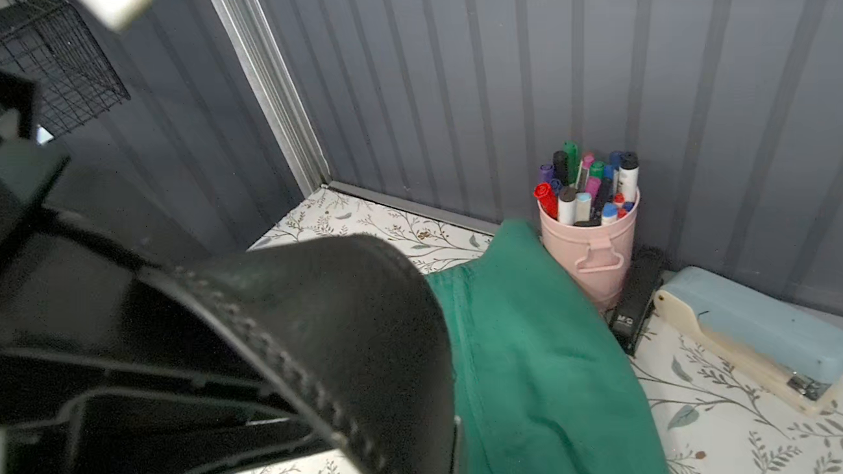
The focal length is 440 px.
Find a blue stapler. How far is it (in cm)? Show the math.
Pixel: (773, 340)
Opposite edges: (737, 368), (771, 298)
Size in the image = √((771 − 737)² + (368 − 298)²) = 78 px
Physical size ≈ 6.4 cm
Depth = focal length × physical size / size in the image = 440 × 6.4 / 78 = 36.1 cm
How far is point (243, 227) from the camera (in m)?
0.728
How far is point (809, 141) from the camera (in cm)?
35.4
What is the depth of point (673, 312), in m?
0.427
